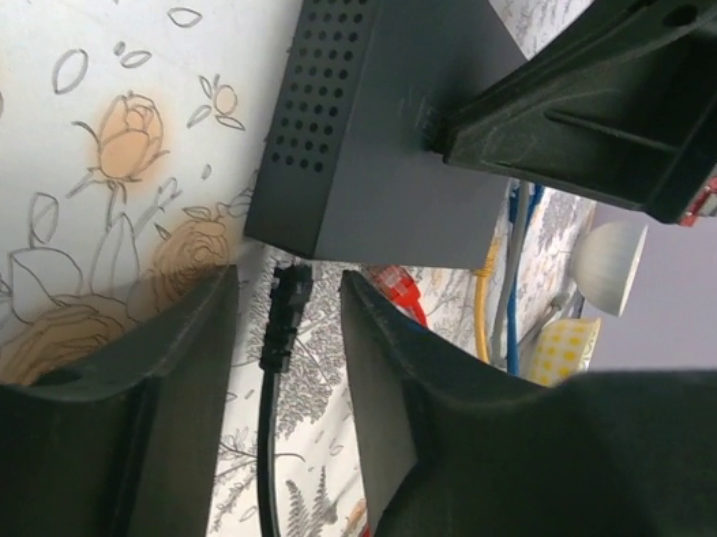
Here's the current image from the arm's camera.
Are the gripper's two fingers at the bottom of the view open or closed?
Open, with a gap between them

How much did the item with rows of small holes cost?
The photo doesn't show a price, so I can't tell what it cost.

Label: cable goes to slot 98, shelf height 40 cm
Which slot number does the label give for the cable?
The label says the cable goes to slot 98.

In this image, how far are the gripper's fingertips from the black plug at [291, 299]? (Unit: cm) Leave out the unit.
0.7

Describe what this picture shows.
A gripper's dark fingers are on either side of a black cable end, next to a dark box with small round holes, on a flower-patterned surface with coloured cables and cups or bowls in the background.

